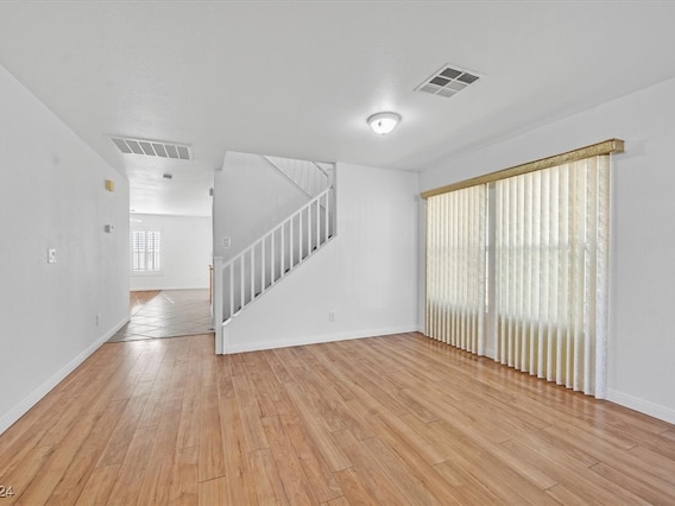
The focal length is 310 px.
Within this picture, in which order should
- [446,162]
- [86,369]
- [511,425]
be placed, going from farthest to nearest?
1. [446,162]
2. [86,369]
3. [511,425]

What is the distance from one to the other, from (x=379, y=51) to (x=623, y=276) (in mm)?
2595

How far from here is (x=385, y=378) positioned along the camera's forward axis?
3.02 metres

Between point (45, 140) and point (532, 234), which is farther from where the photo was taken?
point (532, 234)

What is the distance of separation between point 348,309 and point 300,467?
2780mm

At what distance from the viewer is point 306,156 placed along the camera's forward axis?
4.09 metres

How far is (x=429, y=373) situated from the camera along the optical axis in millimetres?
3163

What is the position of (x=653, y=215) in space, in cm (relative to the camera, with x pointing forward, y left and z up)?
(241, -239, 28)

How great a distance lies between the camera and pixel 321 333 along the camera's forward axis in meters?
4.29

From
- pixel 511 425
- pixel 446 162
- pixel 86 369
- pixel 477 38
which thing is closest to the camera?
pixel 477 38

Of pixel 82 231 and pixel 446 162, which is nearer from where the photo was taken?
pixel 82 231

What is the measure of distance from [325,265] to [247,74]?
2.63 m

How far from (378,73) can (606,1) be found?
1213mm

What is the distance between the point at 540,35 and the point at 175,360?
4.26 meters

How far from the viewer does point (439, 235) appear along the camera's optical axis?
4.42 meters

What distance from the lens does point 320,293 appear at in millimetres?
4279

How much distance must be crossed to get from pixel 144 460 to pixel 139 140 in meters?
3.15

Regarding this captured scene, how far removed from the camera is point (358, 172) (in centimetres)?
454

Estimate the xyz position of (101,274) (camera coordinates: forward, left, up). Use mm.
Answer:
(3892, 3097, -289)

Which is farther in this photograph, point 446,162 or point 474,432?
point 446,162

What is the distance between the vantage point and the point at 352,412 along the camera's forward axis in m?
2.35

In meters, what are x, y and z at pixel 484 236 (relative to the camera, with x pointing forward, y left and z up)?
(3.79, -1.78, 0.19)

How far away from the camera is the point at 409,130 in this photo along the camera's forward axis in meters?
3.21
